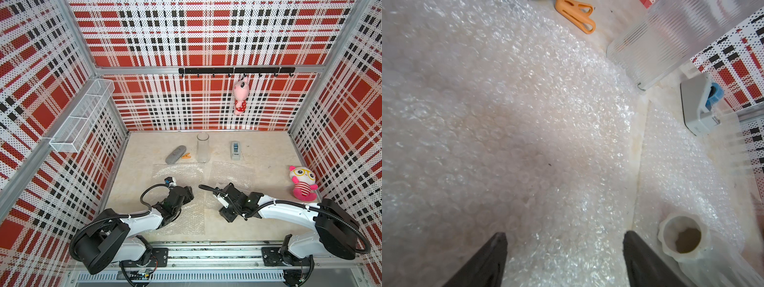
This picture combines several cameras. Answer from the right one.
The orange clip at (577, 15) has a depth from the camera of 21.5 cm.
Measured along its longest side, the grey tape dispenser at (698, 102) is about 11.8 cm.
